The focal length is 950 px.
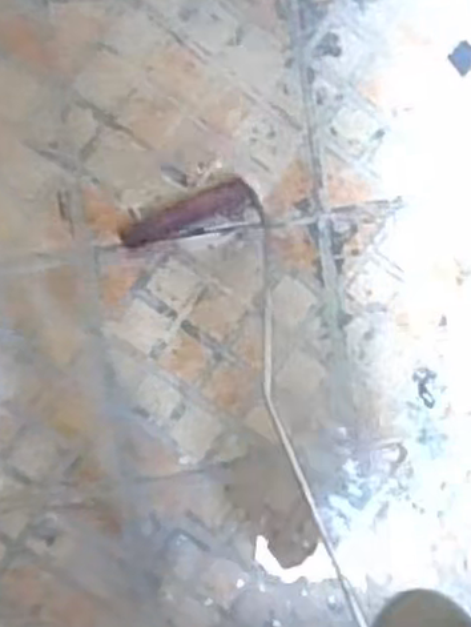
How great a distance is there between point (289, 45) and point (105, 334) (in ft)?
0.934

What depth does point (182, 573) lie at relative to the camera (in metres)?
0.824

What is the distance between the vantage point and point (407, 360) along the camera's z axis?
831 millimetres

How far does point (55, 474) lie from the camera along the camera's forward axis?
808 millimetres

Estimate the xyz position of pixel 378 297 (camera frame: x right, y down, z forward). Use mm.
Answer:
(125, -14, 824)

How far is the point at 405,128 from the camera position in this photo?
813mm

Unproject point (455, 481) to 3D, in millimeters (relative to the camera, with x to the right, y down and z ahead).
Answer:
(198, 151, 846)

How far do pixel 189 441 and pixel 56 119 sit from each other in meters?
0.290

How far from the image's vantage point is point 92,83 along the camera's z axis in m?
0.785

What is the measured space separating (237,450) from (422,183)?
28.1cm

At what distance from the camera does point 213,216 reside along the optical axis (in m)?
0.797

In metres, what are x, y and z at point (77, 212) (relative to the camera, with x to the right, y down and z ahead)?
(-0.130, -0.083, 0.789)

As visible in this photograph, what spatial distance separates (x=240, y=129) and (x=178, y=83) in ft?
0.206

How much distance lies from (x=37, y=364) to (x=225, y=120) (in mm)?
256

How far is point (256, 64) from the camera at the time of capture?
0.792 metres

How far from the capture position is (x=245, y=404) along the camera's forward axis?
809 mm

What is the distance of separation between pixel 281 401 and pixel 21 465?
0.226 metres

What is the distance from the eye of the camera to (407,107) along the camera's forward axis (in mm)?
811
